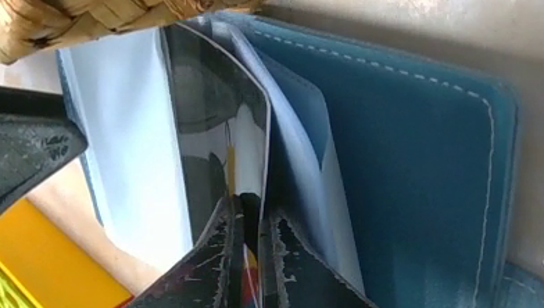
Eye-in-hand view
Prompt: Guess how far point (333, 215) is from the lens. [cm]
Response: 12.9 cm

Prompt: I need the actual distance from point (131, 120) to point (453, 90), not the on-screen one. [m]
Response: 0.108 m

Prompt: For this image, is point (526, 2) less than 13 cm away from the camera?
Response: yes

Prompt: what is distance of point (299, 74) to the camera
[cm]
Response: 13.1 cm

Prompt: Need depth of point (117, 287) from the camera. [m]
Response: 0.270 m

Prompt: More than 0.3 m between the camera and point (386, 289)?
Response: no

